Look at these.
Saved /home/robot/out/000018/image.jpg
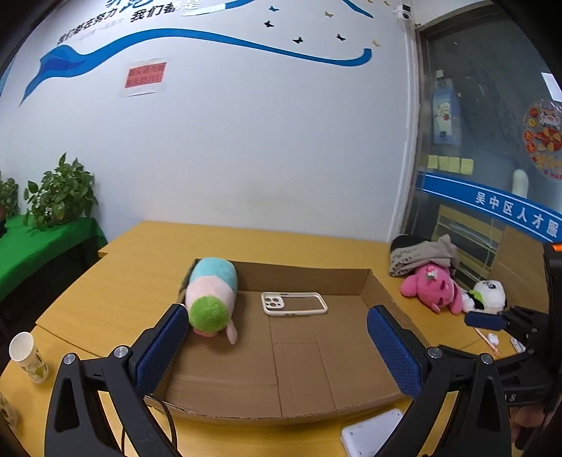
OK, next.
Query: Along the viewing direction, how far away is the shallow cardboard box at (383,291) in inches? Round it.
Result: 18
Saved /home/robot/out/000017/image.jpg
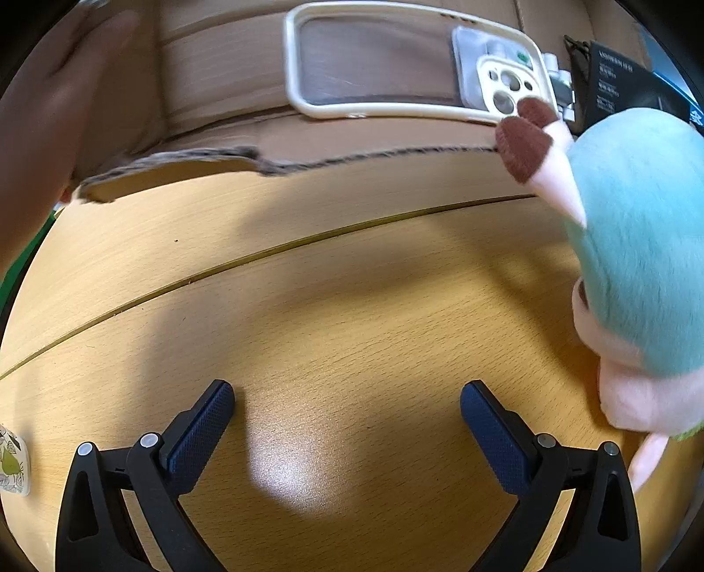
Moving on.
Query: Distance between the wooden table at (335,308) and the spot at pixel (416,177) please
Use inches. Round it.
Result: 6
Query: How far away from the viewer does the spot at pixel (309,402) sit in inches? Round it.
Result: 4
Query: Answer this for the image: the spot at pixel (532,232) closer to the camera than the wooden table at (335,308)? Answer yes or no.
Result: No
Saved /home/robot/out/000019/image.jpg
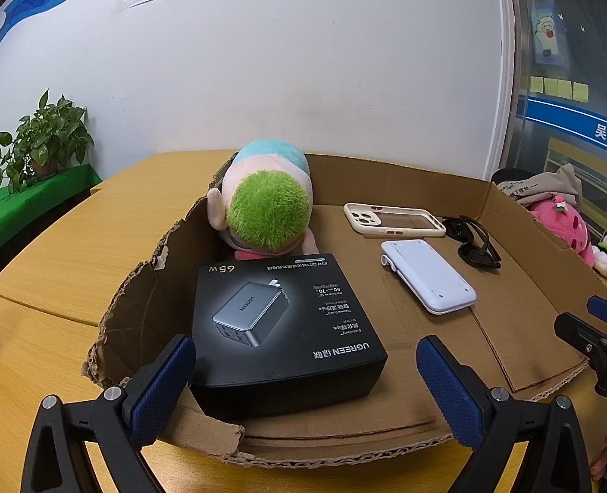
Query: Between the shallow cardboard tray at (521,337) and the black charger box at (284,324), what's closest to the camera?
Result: black charger box
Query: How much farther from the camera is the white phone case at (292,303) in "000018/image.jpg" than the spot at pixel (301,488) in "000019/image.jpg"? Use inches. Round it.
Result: 16
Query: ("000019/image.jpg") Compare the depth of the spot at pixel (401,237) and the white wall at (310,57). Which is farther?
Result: white wall at (310,57)
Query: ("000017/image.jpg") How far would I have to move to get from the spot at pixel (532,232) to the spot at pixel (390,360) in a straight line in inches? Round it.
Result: 6
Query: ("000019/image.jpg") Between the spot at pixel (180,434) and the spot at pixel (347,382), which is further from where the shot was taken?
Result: spot at pixel (347,382)
